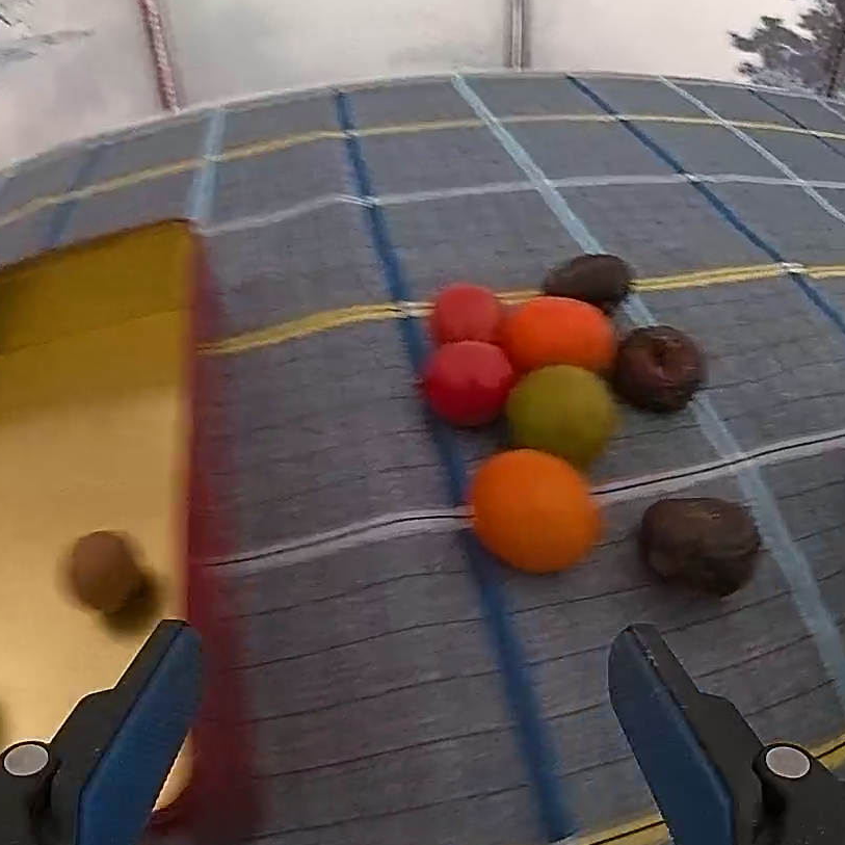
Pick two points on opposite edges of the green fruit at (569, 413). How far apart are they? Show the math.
Physical size ≈ 3.5 cm
Edges: (511, 393), (613, 429)
Size in pixels = √((613 − 511)² + (429 − 393)²) = 108 px
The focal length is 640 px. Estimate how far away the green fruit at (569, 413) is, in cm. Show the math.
Distance from the camera = focal length × physical size / size in pixels = 640 × 3.5 / 108 = 20.7 cm
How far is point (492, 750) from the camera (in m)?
0.156
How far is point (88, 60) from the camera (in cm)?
71.9
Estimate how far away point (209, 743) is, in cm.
13.8
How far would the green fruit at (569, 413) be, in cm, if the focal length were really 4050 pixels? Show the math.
Distance from the camera = focal length × physical size / size in pixels = 4050 × 3.5 / 108 = 131.2 cm
